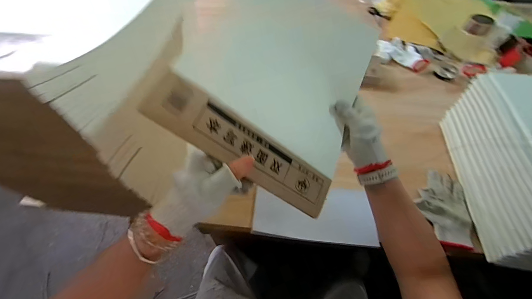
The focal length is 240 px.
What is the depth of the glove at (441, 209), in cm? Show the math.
Endpoints: (427, 175), (473, 249)
Physical size ~ 19.4 cm
Size in the image = sqrt((473 - 427)**2 + (249 - 175)**2) = 87 px
Distance from the camera = focal length * physical size / size in the image = 240 * 19.4 / 87 = 53.5 cm
